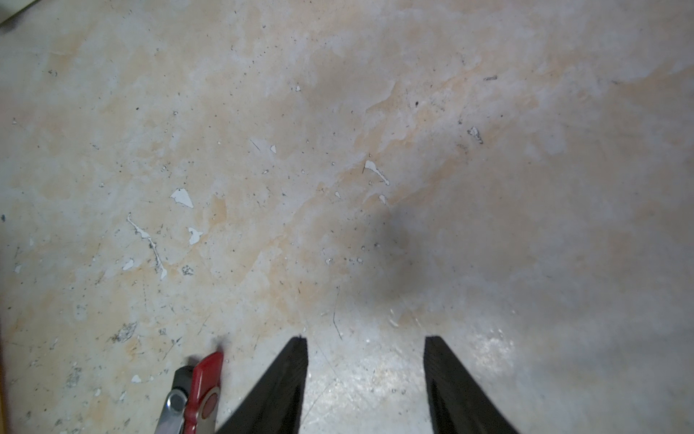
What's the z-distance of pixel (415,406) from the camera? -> 14.0 centimeters.
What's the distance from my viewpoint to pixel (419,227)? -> 14.8 centimeters.
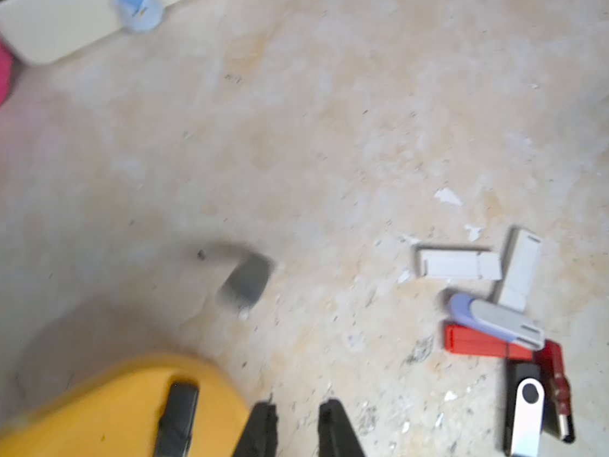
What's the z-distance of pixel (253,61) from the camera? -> 27.3 centimeters.
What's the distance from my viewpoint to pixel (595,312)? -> 25.5 centimeters.
